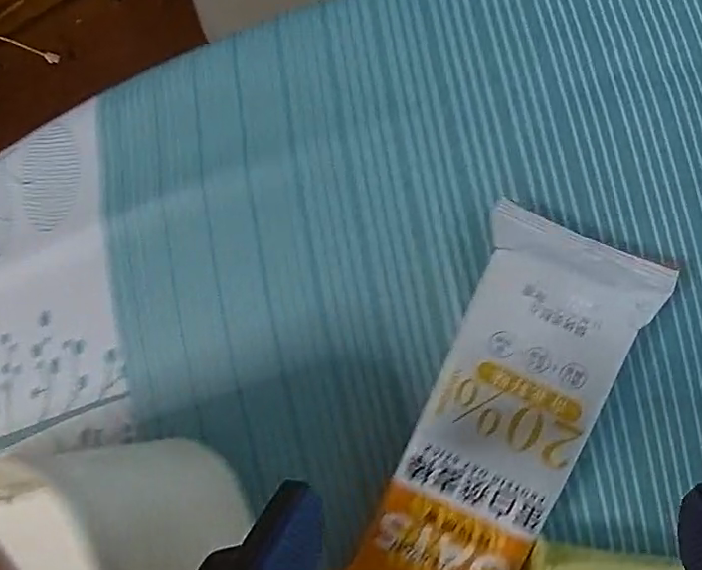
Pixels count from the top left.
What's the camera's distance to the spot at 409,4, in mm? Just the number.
193
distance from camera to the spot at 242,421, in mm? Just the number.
195
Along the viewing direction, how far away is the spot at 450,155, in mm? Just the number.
184
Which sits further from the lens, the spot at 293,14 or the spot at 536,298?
spot at 293,14
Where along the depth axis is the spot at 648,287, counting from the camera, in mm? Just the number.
151
